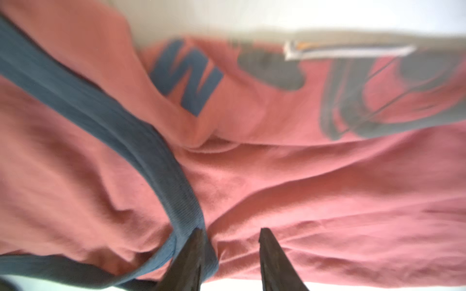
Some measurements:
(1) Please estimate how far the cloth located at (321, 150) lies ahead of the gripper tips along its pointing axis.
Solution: Close to 32 mm.
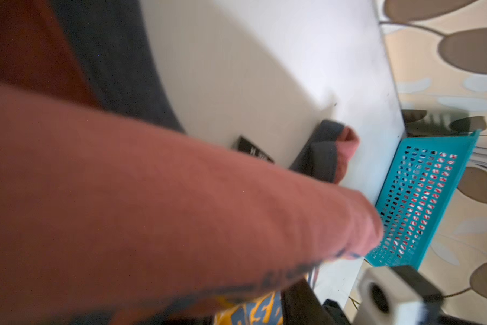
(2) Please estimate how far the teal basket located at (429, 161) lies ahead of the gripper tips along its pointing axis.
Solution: Close to 256 mm.
